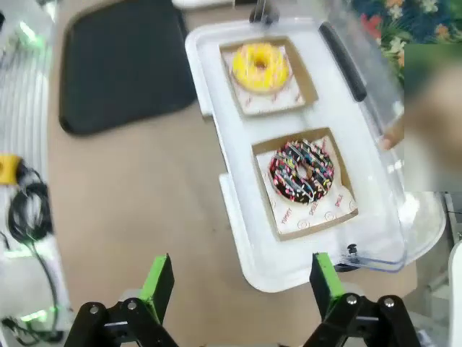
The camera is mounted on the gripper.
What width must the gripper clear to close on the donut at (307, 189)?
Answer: roughly 9.1 centimetres
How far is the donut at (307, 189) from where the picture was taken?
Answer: roughly 34.4 centimetres
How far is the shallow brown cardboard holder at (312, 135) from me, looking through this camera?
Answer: roughly 37.8 centimetres
